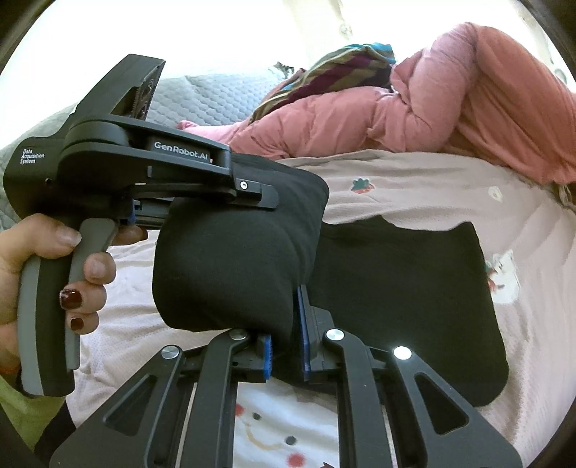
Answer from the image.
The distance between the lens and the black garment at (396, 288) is 205 mm.
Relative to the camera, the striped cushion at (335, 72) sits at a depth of 484 mm.
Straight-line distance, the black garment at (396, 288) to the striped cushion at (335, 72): 586 mm.
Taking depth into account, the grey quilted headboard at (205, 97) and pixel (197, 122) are 181 mm apart.
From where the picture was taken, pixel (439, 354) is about 132 mm away.
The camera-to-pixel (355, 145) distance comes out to 499 mm.
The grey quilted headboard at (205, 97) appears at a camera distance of 926 mm.
